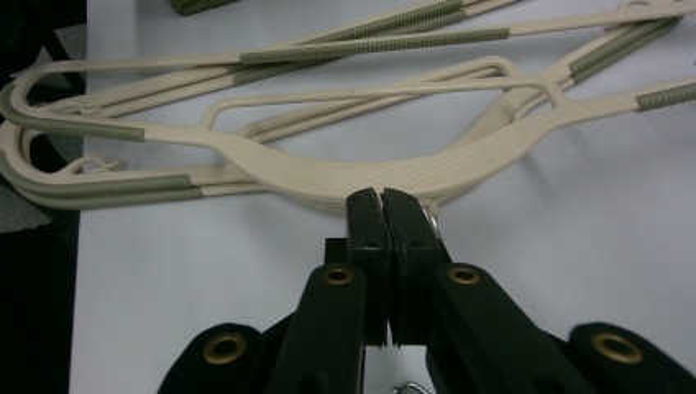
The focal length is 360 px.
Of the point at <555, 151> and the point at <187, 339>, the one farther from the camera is the point at <555, 151>.
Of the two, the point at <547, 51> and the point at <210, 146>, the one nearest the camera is the point at <210, 146>.
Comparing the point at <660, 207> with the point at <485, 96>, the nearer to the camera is the point at <660, 207>.
